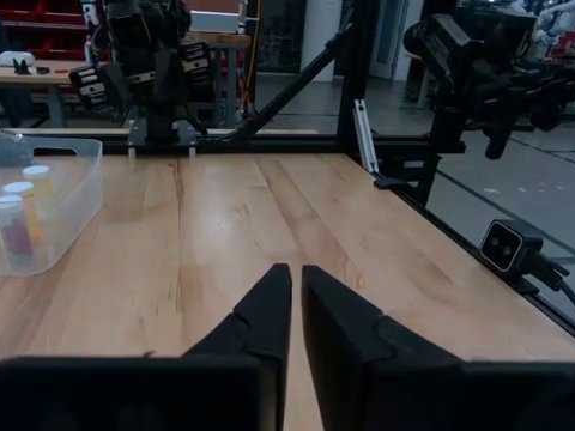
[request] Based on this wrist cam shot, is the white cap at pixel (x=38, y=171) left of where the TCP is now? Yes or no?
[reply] yes
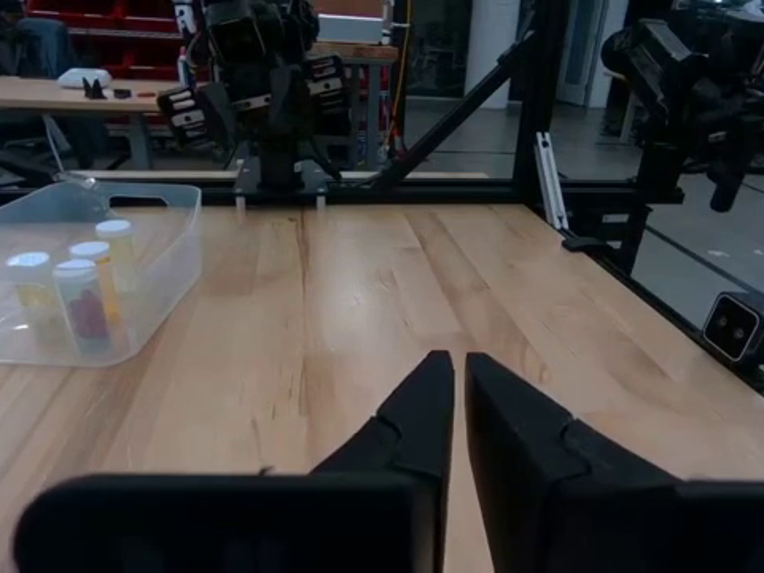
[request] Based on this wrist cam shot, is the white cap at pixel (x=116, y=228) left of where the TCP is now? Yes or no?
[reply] yes
